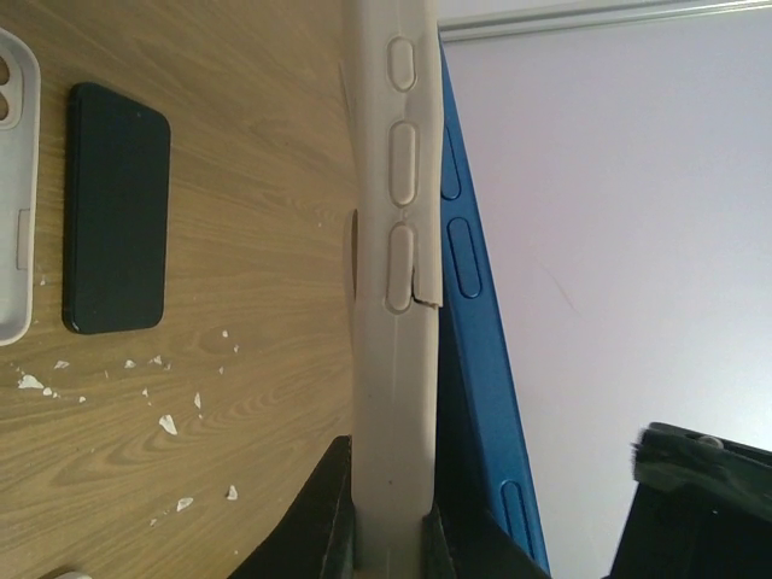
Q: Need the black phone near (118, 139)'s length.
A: 14.5cm
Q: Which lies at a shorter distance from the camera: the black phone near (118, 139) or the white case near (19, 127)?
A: the white case
